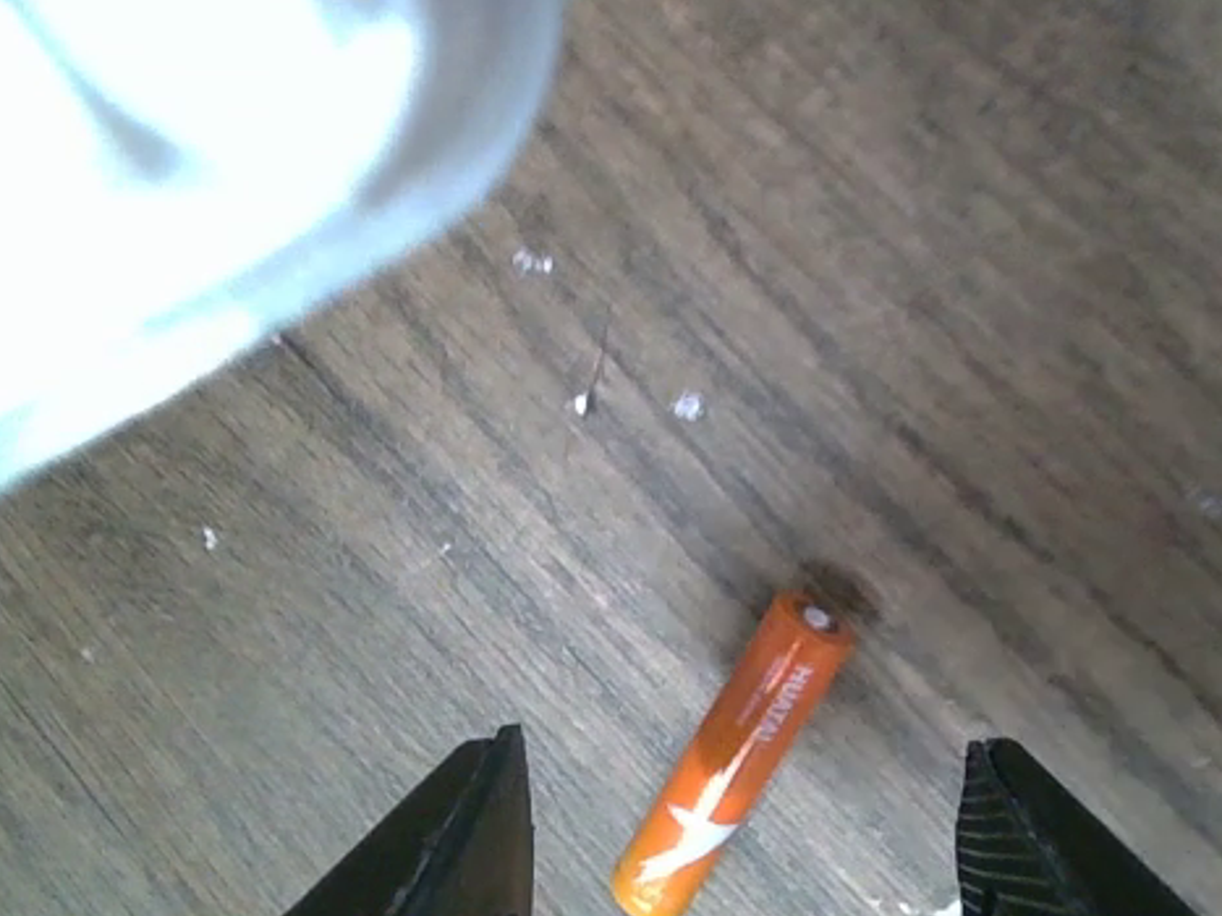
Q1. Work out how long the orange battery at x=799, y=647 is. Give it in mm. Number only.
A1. 45

